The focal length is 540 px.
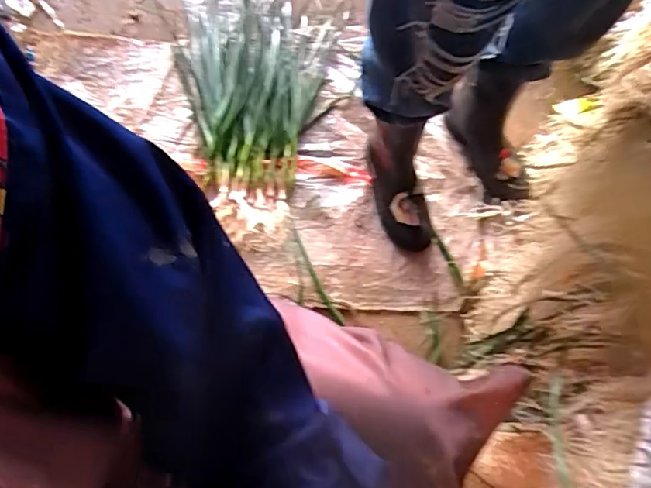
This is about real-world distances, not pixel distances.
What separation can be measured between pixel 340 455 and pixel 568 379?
0.314 metres

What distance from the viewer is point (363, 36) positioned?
3.447ft

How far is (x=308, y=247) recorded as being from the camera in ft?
3.010

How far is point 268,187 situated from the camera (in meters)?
0.931

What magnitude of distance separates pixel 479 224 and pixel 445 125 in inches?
8.27

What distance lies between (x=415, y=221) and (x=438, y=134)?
206 mm

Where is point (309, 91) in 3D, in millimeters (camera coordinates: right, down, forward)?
(-30, -284, 1010)

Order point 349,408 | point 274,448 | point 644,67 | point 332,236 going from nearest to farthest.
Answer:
point 274,448 < point 349,408 < point 644,67 < point 332,236

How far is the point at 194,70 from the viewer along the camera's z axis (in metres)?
0.985

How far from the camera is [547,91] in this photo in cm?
105.6

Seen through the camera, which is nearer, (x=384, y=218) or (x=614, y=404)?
(x=614, y=404)

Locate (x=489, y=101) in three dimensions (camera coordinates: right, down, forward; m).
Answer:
(0.268, -0.234, 0.898)

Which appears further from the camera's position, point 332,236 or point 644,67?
point 332,236

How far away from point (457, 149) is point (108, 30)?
0.699m

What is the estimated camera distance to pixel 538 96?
1.062 metres

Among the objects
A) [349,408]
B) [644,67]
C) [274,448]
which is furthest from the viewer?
[644,67]

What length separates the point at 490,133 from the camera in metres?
0.940

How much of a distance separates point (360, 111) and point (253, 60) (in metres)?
0.219

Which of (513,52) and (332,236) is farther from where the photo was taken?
(332,236)

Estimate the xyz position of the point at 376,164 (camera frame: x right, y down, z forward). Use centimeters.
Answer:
(9.0, -14.1, 97.0)

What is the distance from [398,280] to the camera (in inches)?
35.80

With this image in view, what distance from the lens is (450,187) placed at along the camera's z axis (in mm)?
979

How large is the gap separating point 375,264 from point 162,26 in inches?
24.07
